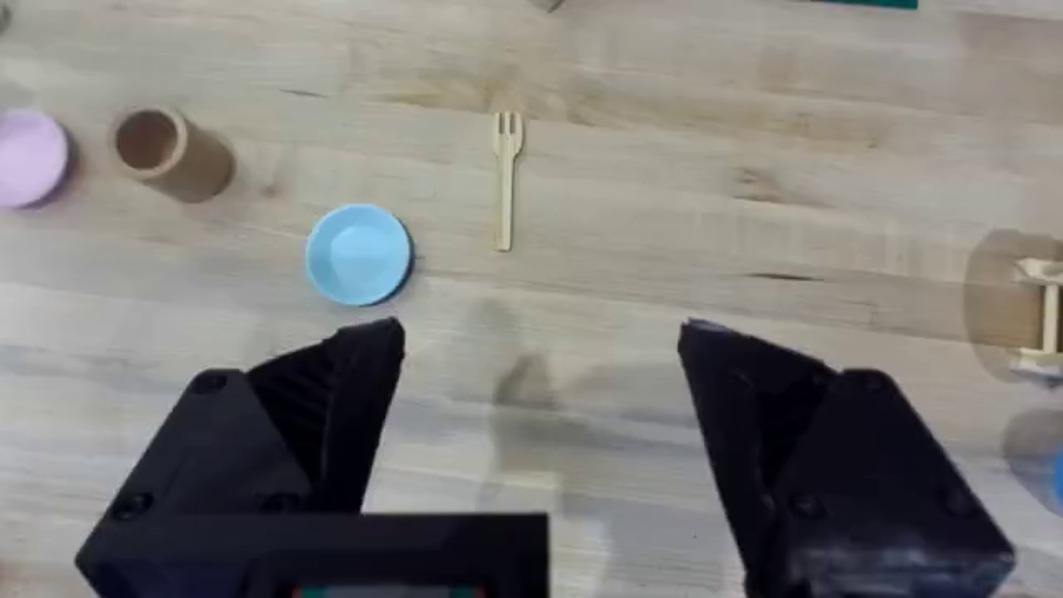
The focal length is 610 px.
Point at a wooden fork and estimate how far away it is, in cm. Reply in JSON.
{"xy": [505, 198], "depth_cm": 47.0}
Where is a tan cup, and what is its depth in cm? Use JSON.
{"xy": [163, 150], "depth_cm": 45.8}
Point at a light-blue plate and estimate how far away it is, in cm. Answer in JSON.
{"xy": [359, 254], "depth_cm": 46.3}
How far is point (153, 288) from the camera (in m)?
0.468
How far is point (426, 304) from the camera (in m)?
0.463
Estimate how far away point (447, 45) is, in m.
0.494
